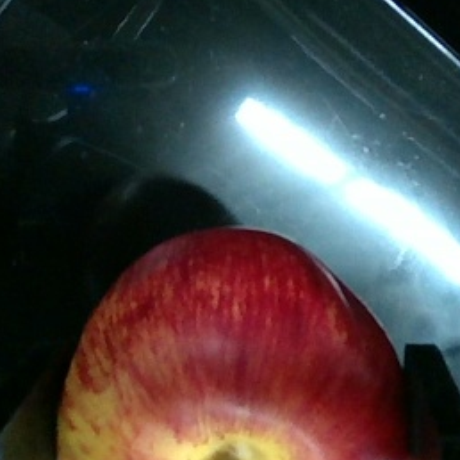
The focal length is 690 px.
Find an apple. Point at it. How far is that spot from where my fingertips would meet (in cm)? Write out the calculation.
Where the fingertips would meet: pixel (237, 406), depth ≈ 16.4 cm
Apple: pixel (232, 412), depth ≈ 12.6 cm
Ahead = object depth - fingertip depth = 12.6 - 16.4 = -3.8 cm
Right of the fingertips ≈ 0.2 cm
Down from the fingertips ≈ -1.3 cm
Straight-line distance = √(ahead² + right² + down²) = √((-3.8)² + 0.2² + (-1.3)²) = 4.0 cm
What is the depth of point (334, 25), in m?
0.213
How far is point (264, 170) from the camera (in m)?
0.212
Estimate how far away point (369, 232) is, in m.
0.223
